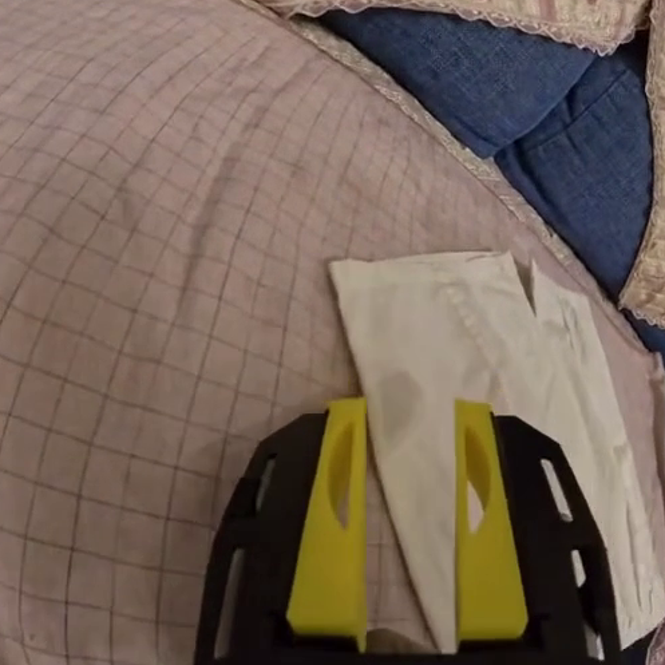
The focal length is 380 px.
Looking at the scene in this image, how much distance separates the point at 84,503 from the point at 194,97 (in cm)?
24.4

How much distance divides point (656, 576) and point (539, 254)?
58.7 centimetres

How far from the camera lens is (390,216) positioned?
0.29 metres

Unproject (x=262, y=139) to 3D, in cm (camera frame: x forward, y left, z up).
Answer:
(24.6, 5.2, 13.2)

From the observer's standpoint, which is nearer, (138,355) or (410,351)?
(138,355)

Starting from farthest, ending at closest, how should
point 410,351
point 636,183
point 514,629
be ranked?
point 636,183 > point 410,351 > point 514,629

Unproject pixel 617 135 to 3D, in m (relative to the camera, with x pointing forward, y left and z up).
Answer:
(0.433, -0.411, 0.330)

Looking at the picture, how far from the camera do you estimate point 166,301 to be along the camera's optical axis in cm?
16.9

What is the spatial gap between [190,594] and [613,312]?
84.7 centimetres

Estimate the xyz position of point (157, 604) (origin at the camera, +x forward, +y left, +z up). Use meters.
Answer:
(0.112, 0.073, -0.097)

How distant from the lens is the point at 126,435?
0.14 m

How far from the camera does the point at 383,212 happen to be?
290 millimetres

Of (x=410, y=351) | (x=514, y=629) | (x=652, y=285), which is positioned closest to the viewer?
(x=514, y=629)

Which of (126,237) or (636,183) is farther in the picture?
(636,183)

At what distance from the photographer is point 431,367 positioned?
0.820ft

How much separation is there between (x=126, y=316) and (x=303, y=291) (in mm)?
95

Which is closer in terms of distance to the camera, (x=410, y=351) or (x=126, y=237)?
(x=126, y=237)

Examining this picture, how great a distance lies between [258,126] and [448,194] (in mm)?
209

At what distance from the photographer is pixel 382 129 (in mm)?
344

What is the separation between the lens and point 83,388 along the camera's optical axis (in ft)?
0.44

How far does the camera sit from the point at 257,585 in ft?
0.21

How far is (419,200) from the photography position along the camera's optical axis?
1.085 feet

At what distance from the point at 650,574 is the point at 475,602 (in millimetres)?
663
